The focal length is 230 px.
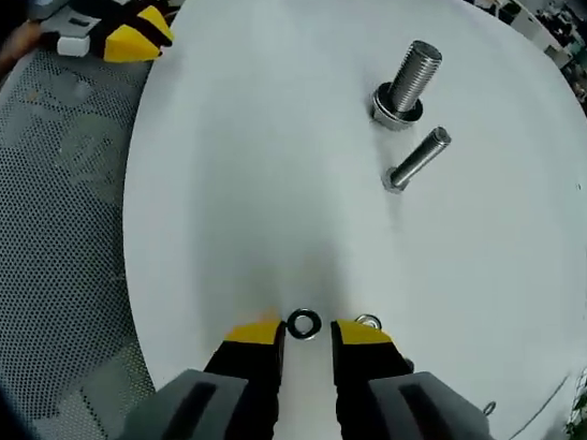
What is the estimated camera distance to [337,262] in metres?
0.129

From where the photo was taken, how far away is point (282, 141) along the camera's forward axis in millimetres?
143

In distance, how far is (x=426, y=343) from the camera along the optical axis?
0.117 m

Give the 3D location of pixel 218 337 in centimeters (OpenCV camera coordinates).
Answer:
(-4.7, 7.3, 12.1)

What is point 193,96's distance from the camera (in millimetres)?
154

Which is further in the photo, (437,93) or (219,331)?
(437,93)

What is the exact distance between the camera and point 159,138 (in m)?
0.147

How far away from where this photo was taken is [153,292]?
0.127 m

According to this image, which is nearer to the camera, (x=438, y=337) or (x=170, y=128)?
(x=438, y=337)

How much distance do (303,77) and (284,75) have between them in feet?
0.048

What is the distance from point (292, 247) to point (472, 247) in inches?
5.20

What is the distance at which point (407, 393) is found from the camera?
4.6cm

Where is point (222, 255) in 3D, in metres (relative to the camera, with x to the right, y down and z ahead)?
(-0.043, 0.022, 0.130)

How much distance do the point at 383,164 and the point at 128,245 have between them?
0.620 ft

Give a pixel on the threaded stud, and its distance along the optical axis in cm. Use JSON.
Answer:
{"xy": [409, 78], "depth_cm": 10.0}

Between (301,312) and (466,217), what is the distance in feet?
0.443

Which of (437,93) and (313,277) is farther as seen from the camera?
(437,93)

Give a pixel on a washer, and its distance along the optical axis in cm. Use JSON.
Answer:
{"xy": [304, 323], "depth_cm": 12.3}

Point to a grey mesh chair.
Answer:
(48, 278)

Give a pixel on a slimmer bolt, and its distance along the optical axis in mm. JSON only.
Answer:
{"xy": [413, 161], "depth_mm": 104}

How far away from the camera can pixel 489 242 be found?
127 millimetres
